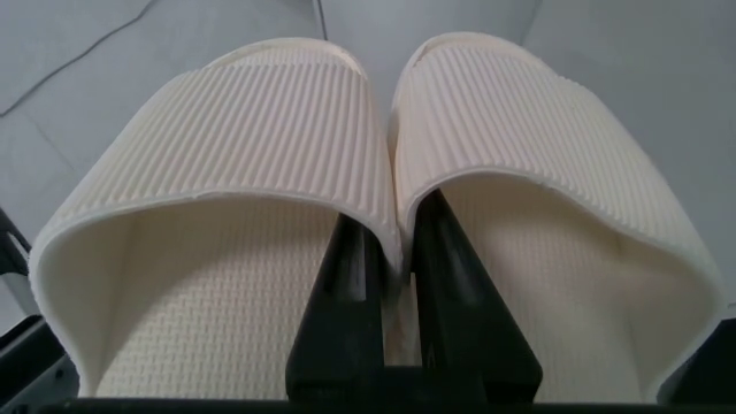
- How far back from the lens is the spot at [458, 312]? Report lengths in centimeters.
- Somewhere near 7.7 centimeters.
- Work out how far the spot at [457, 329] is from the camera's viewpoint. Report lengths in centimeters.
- About 7.3 centimeters.
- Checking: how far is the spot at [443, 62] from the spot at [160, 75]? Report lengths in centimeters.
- I'd say 91.5 centimeters.
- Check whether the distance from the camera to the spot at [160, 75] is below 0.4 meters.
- No.
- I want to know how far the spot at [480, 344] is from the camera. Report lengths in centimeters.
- The spot at [480, 344] sits about 7.0 centimeters away.
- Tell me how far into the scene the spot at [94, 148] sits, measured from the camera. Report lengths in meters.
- Close to 0.799 meters.
